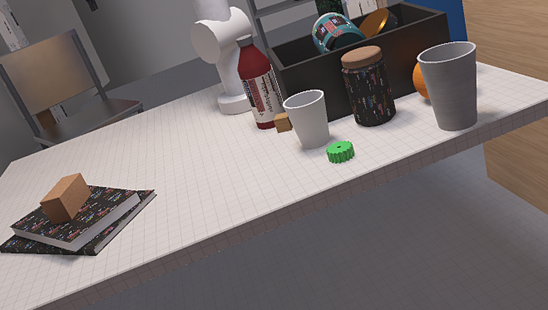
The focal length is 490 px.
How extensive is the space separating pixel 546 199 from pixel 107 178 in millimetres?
1225

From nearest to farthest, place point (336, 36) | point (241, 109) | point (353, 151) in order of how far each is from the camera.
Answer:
point (353, 151), point (336, 36), point (241, 109)

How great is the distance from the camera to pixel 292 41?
100.6cm

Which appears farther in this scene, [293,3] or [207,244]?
[293,3]

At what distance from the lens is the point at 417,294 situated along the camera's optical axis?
4.390ft

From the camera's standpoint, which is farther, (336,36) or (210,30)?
(210,30)

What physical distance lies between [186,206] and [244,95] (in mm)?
381

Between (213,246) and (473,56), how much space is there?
0.438 m

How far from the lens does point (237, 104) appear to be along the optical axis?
106.3 cm

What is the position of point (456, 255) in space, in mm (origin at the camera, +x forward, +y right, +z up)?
(1424, 533, -294)

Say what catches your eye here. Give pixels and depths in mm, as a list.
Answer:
- jar (368, 86): 771 mm
- bottle (259, 83): 904 mm
- box (66, 199): 771 mm
- cup (451, 83): 668 mm

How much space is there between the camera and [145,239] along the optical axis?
0.710 meters

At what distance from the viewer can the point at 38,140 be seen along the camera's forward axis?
230.6cm

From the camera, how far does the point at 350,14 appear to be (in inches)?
41.80

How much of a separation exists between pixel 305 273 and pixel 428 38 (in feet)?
3.082

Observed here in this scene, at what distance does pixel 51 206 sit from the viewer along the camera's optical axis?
0.763 m

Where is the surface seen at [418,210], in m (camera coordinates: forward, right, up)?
(1.670, 0.496, -0.191)

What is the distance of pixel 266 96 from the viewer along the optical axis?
91.6 cm
